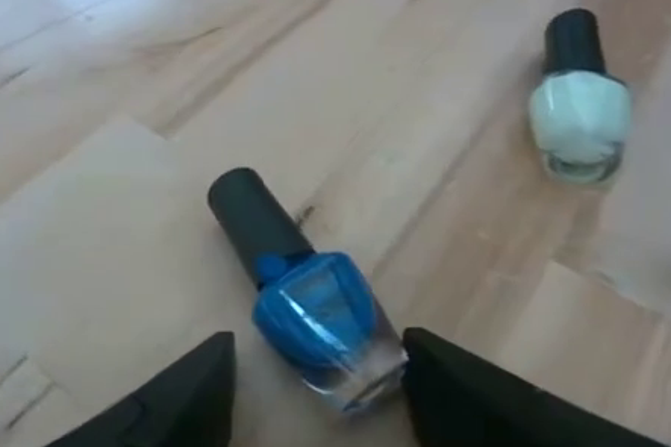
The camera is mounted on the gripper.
1. If you nudge a selection box from the blue nail polish bottle at (306, 306) to the pale green bottle at (579, 108) on this image using arrow keys, do you press right or left?
right
2. To crop away whatever lies beyond the pale green bottle at (579, 108), on the side opposite the blue nail polish bottle at (306, 306), which edge of the image would you trim, left or right?
right
